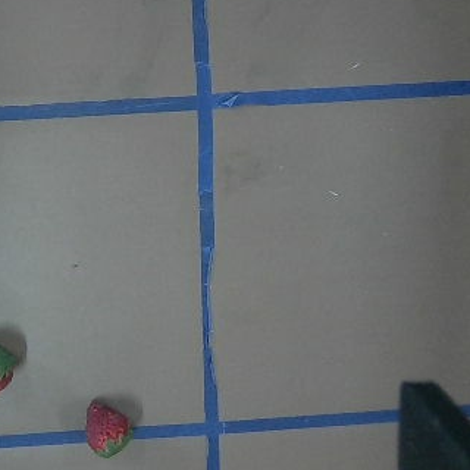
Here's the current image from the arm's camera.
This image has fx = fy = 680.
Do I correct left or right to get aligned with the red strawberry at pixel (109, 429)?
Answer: Left.
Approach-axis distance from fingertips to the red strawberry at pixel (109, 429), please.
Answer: ~0.287 m.
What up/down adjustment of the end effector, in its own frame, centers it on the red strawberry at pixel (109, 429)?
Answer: 0.158 m down.
